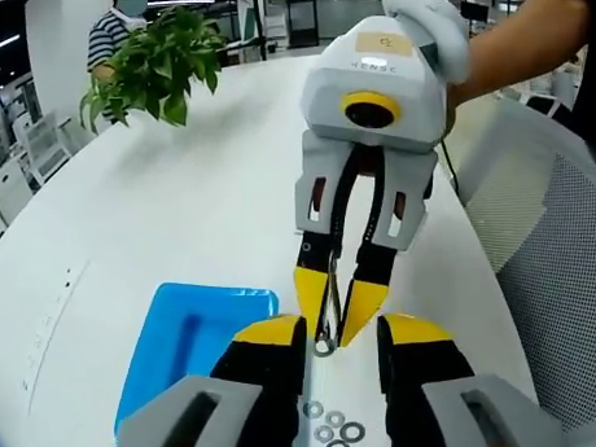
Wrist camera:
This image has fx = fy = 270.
Prompt: how far away is the spot at pixel (363,91) from the camera in this shot
Response: 10.1 cm.

Prompt: Which of the spot at pixel (229,384) and the spot at pixel (290,240) is at the greater distance from the camera?
Response: The spot at pixel (290,240).

Prompt: Please report the distance between the lens and the spot at pixel (366,49).
Response: 9.6 cm.

Prompt: Does the spot at pixel (450,255) fall at a range of less than 10 cm from the camera? Write 1 for yes and 0 for no.
Response: 0

Prompt: How far off is the spot at pixel (128,157) from whoever took this picture?
Response: 64.3 cm.

Prompt: How far away from the viewer does the spot at pixel (169,280) sit?
Response: 31.4 cm.

